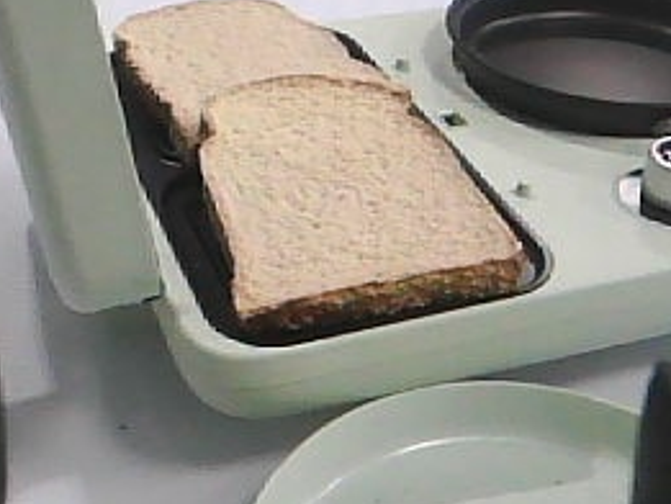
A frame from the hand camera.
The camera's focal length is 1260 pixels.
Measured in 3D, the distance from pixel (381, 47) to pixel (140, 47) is 12.6 cm.
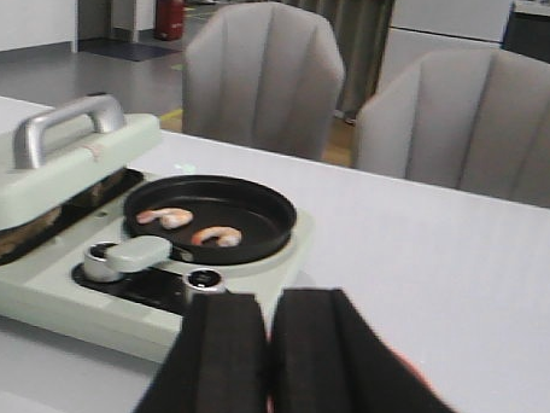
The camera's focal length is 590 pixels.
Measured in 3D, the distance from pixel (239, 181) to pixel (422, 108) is 81.2 cm.
